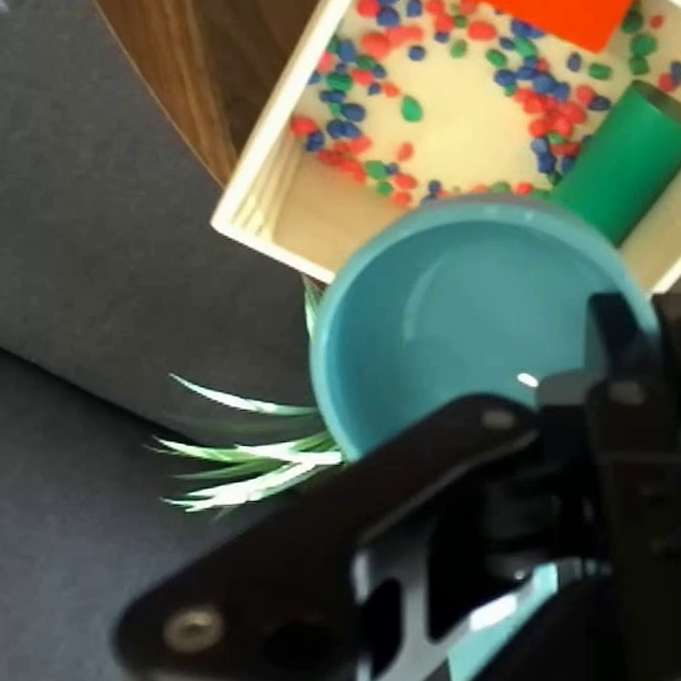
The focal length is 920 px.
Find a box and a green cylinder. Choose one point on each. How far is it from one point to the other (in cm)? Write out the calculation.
Box: at (295, 210), depth ≈ 29.9 cm
Green cylinder: at (640, 148), depth ≈ 29.8 cm
Gap in the image plane ≈ 11.4 cm
Depth gap = 29.9 - 29.8 = 0.1 cm
Total distance = √(gap in the image plane² + depth gap²) = √(11.4² + 0.1²) = 11.4 cm
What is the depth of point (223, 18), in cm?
30.4
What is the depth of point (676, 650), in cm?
7.3
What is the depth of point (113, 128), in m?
1.05
